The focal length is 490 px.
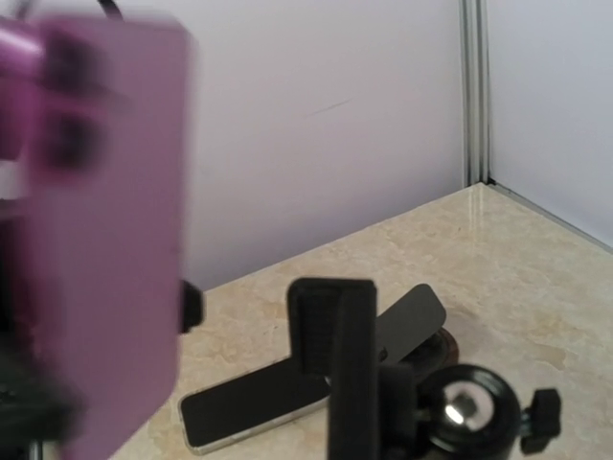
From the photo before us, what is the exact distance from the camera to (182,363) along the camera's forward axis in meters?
0.536

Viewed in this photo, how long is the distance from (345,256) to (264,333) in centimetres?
16.9

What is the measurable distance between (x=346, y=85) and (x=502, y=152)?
0.292m

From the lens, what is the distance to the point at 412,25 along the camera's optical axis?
65.9 centimetres

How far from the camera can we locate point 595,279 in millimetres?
531

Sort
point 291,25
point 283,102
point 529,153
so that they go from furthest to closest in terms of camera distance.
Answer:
point 529,153, point 283,102, point 291,25

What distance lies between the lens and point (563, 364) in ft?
1.444

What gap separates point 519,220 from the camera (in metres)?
0.663

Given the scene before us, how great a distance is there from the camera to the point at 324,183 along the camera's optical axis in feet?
2.340

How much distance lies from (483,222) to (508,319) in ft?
0.661

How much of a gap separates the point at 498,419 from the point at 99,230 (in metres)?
0.108

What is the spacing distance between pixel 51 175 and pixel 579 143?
0.665m

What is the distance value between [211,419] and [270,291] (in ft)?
0.685

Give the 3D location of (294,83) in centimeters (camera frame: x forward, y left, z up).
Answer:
(62.8, 0.9, 19.3)

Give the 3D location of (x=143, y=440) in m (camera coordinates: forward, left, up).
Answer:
(0.450, 0.157, -0.208)

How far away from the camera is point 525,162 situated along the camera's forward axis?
71.3 centimetres

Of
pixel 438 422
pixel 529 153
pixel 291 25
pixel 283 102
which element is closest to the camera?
pixel 438 422

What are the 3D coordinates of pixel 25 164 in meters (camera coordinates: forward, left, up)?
(0.099, 0.061, 0.015)

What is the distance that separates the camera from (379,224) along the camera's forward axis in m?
0.716

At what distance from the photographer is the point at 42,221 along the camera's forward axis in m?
0.106

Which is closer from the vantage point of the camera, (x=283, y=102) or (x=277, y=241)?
(x=283, y=102)

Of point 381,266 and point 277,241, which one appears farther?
point 277,241

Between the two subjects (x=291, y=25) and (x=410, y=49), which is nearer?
(x=291, y=25)
